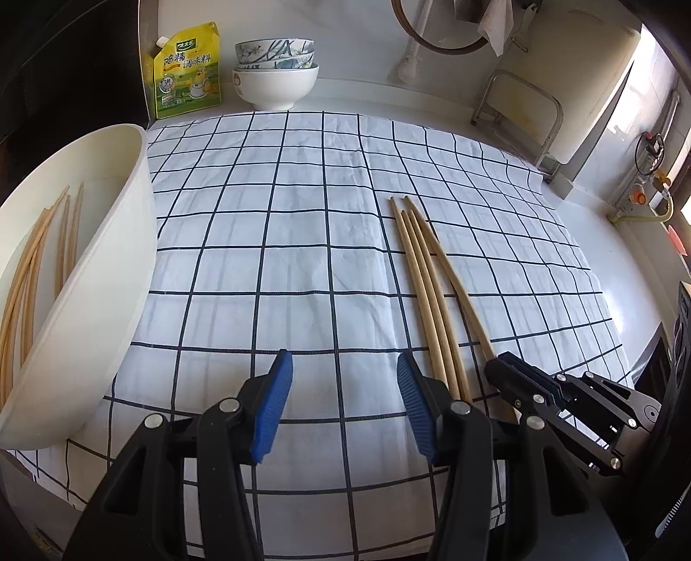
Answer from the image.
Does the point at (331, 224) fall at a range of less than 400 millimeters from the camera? yes
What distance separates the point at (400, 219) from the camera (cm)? 21.6 centimeters
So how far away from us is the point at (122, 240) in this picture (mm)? 91 millimeters
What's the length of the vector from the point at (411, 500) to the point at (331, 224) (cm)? 19.5 centimeters
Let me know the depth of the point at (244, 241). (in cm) 18.2 centimeters
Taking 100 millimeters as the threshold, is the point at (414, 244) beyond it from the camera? yes
